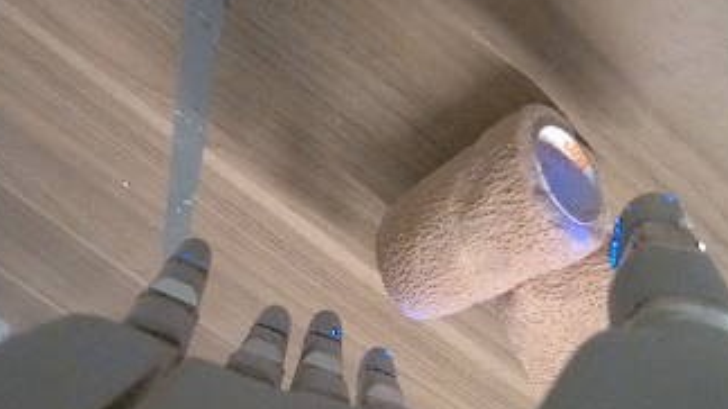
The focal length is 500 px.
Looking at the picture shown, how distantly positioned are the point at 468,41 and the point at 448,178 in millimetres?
43

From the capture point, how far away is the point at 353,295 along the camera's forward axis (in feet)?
0.939

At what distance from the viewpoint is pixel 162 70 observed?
246 millimetres

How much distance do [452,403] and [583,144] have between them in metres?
0.196

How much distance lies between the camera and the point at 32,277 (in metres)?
0.486

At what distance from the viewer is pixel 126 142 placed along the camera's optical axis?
292 millimetres

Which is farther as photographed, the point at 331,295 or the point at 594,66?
the point at 331,295

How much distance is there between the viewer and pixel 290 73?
215 millimetres

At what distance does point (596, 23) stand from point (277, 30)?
0.116 m

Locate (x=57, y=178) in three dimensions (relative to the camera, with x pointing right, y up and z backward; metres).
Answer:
(-0.208, 0.014, -0.349)

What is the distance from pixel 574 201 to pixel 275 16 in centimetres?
12.8

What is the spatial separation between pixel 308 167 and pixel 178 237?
0.135m

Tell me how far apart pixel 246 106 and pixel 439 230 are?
0.114m

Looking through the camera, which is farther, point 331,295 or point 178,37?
point 331,295

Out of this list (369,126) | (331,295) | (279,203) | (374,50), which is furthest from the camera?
(331,295)

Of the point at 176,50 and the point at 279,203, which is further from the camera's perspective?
the point at 279,203

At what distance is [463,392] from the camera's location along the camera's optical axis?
297mm

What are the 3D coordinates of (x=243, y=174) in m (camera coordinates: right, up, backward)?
(-0.062, 0.013, -0.264)

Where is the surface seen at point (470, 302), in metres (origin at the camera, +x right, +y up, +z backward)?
(0.040, -0.034, -0.184)

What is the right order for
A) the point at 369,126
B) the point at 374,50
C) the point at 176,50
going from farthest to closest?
the point at 176,50
the point at 369,126
the point at 374,50

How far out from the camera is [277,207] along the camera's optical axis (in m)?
0.270

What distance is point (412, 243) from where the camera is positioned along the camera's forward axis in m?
0.180

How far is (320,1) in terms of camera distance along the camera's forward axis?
0.629 feet
